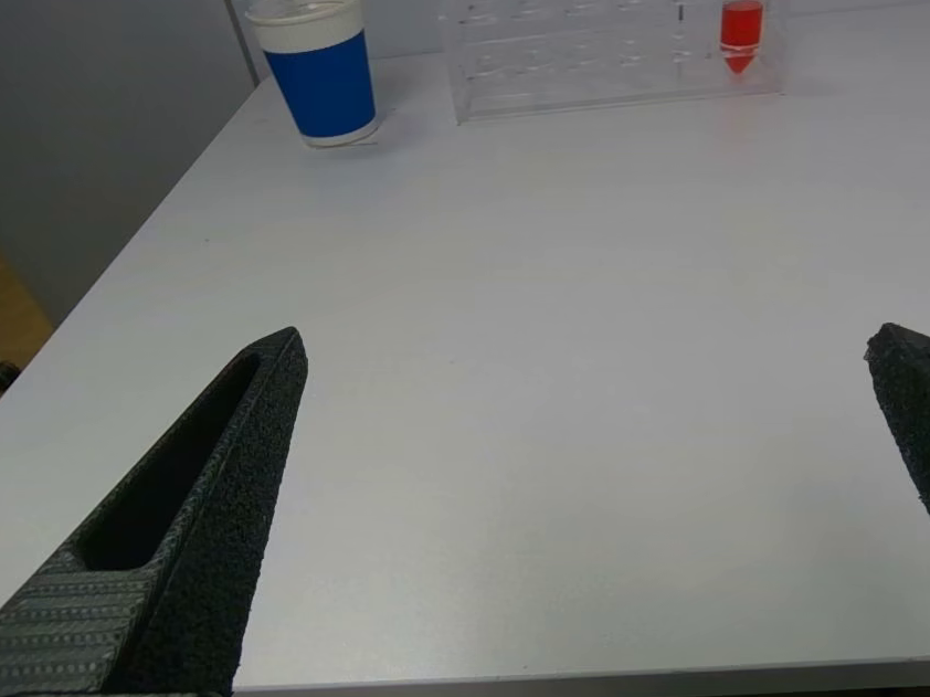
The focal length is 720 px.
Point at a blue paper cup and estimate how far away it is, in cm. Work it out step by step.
Location: (307, 23)
Endpoints: (273, 73), (367, 60)
Span in pixels = sqrt((367 - 273)^2 + (73 - 60)^2) = 95 px
True span: about 6.4 cm
Distance = focal length * true span / span in pixels = 720 * 6.4 / 95 = 48.5 cm
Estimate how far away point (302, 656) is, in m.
0.23
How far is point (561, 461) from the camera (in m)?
0.27
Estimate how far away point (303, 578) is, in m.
0.25
